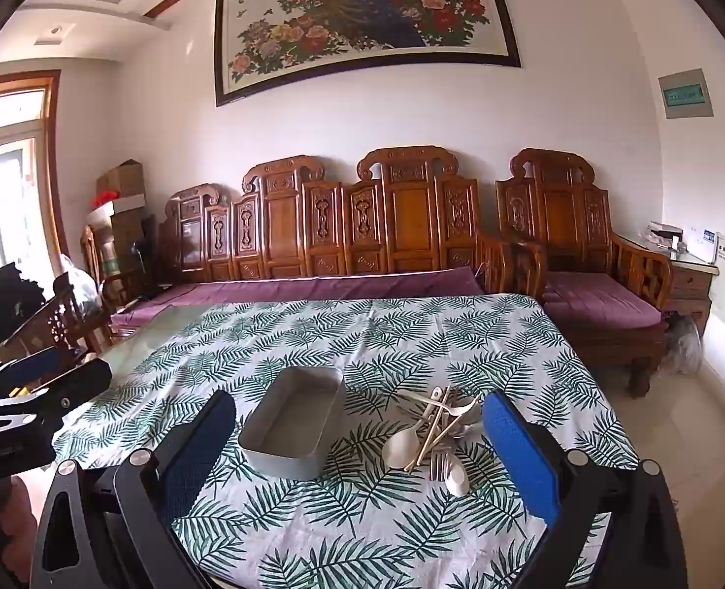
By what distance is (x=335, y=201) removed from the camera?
1.570 m

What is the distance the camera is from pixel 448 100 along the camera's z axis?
1.323 metres

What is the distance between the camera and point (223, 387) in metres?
0.577

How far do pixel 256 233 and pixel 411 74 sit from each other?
1.266 metres

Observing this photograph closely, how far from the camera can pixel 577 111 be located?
115.3 centimetres

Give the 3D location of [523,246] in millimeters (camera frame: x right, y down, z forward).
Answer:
(589, -181, 991)

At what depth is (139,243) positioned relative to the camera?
5.200 feet

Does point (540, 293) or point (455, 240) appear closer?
point (540, 293)

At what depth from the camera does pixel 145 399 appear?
0.531 meters

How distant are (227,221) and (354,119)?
969mm

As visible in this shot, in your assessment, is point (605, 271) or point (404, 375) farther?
point (605, 271)

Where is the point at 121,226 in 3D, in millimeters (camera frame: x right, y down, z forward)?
(-1663, -499, 1580)

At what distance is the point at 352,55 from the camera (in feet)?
4.234

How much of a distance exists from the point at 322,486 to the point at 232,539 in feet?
0.488

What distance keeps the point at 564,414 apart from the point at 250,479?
51.1cm

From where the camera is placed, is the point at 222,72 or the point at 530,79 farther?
the point at 222,72

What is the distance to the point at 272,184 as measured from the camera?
161.7 centimetres
